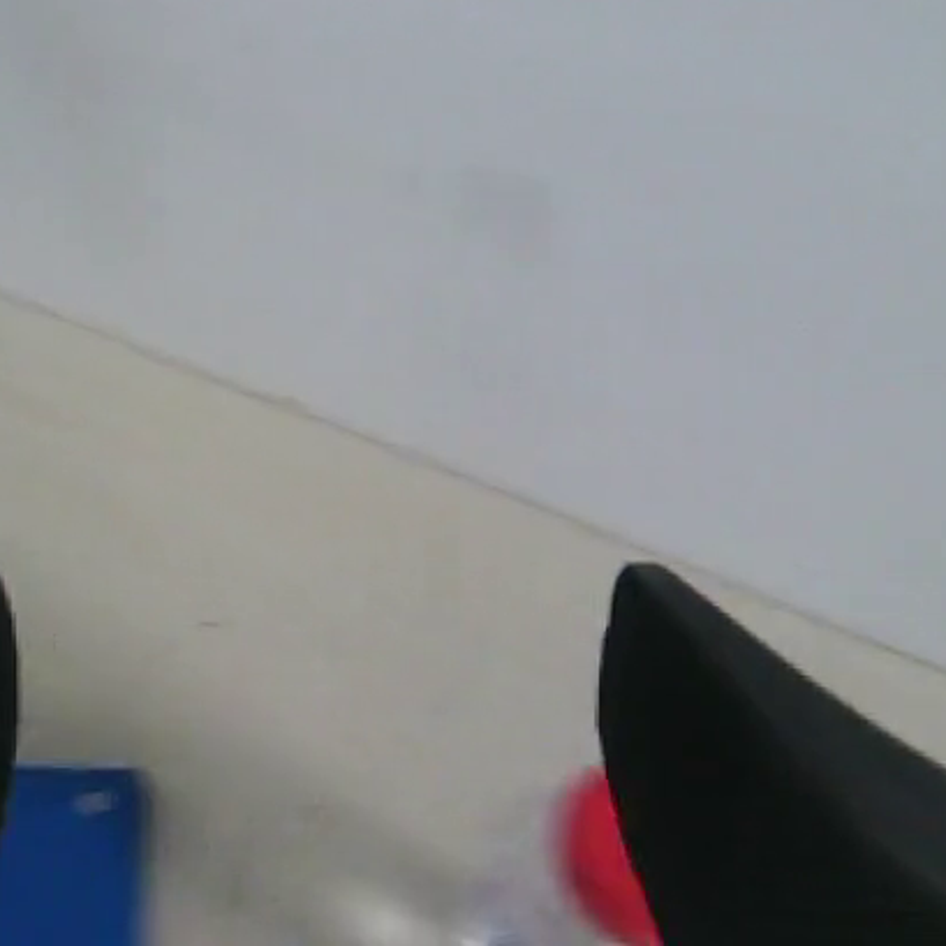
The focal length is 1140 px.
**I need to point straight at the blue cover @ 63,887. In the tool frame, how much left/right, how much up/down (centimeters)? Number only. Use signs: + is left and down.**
+8.8, +26.5

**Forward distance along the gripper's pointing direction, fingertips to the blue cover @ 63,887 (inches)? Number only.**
9.0

